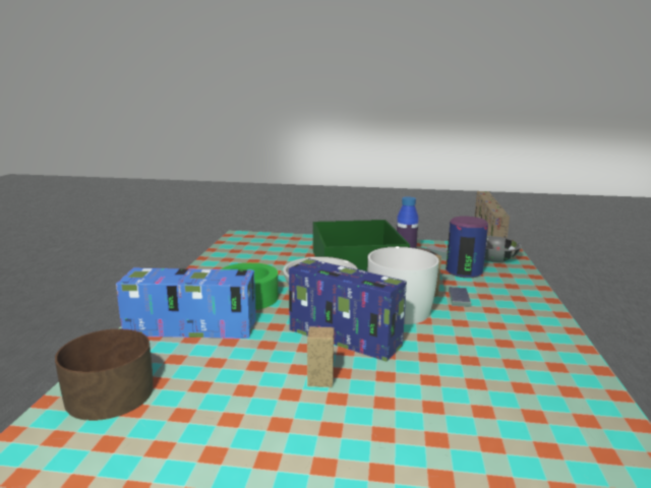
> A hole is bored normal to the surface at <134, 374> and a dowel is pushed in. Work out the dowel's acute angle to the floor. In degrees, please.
0
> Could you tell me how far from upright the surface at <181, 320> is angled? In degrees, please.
0
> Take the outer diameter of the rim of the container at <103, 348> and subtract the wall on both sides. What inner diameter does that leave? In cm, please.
10.1
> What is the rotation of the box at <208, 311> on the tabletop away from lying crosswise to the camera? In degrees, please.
1
